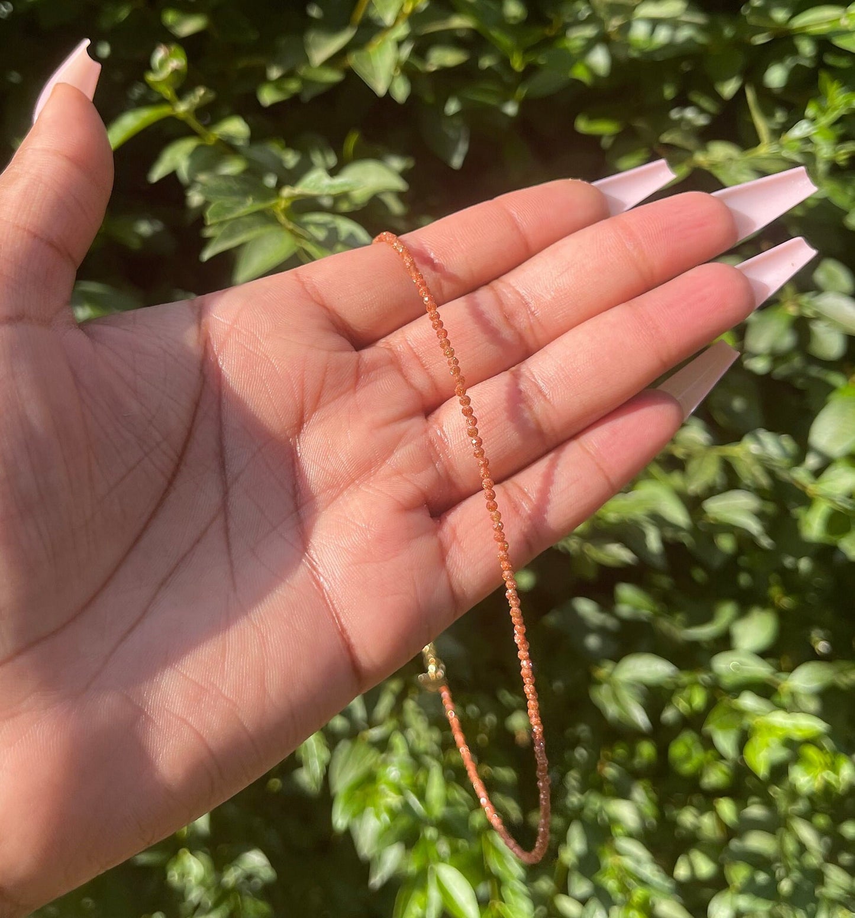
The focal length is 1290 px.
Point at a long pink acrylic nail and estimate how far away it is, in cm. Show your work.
Location: (765, 199)
Endpoints: (731, 212), (810, 180)
Apparent size = √((810 - 731)² + (212 - 180)²) = 85 px
Physical size ≈ 1.8 cm
Depth = focal length × physical size / apparent size = 1290 × 1.8 / 85 = 27.3 cm
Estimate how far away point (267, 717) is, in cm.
24.4
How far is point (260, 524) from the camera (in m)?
0.26
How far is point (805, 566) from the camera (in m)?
0.29
